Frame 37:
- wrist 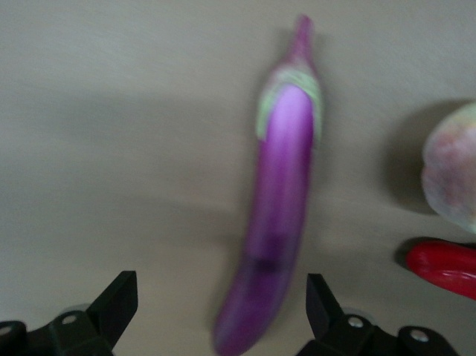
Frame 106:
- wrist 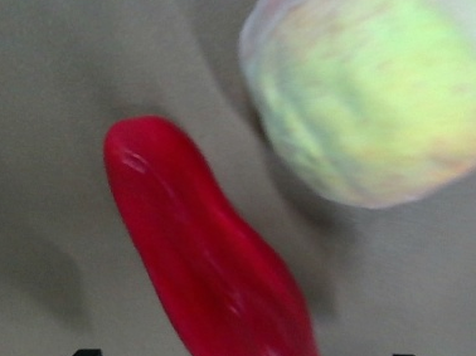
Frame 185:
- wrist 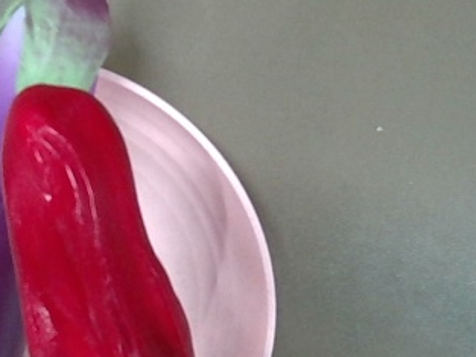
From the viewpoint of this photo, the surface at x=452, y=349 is 27 centimetres away.
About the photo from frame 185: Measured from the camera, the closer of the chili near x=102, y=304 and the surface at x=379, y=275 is the chili near x=102, y=304.
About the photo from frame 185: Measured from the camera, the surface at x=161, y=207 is 24 centimetres away.
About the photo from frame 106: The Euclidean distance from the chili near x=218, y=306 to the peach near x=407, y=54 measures 9 centimetres.
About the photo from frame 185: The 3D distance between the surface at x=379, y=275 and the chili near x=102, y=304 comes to 17 centimetres.
